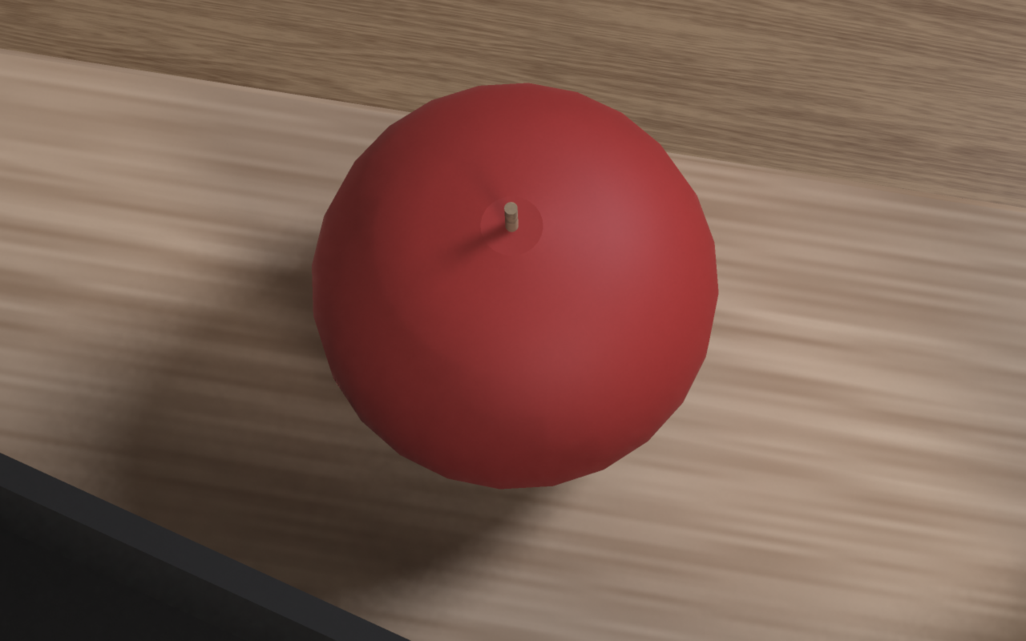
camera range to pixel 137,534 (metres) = 0.46
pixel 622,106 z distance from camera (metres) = 1.25
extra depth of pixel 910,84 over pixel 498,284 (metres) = 0.78
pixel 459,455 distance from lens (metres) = 0.49
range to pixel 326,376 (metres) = 0.54
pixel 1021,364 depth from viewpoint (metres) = 0.54
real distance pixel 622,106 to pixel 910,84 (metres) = 0.15
